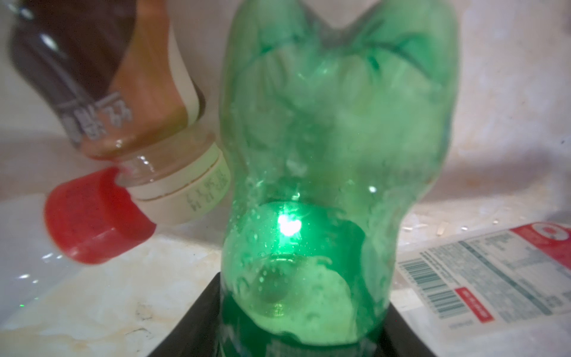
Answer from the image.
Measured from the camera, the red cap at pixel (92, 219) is 64 mm away.
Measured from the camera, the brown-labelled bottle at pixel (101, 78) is 43 mm away.
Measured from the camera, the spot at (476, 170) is 118 mm away.
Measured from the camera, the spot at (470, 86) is 100 mm away.
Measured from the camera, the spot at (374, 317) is 70 mm away.
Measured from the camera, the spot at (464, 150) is 112 mm away.
